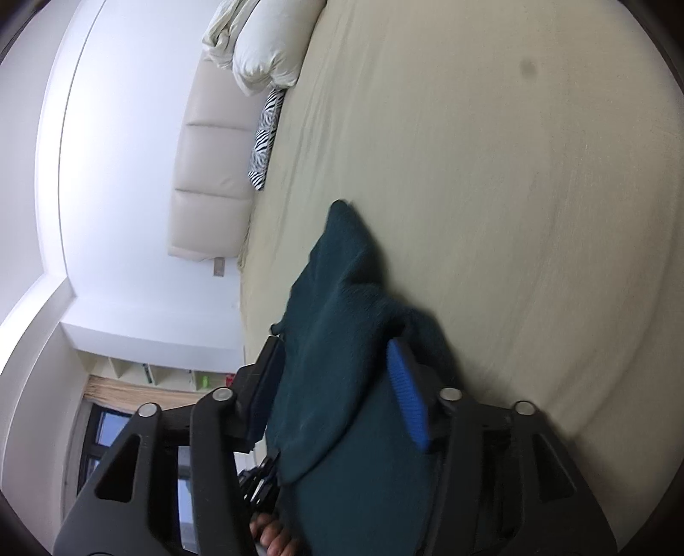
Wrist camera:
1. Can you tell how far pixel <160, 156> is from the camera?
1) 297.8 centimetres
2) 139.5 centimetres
2) 139.5 centimetres
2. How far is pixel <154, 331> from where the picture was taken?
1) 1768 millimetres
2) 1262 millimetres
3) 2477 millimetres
1) 1768 millimetres
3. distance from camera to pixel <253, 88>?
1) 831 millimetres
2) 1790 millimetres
1) 831 millimetres
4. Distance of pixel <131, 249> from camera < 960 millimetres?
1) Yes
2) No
2) No
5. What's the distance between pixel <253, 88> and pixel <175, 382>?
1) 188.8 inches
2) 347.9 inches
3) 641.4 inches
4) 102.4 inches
4) 102.4 inches
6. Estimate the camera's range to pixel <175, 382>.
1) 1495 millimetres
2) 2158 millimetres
2) 2158 millimetres
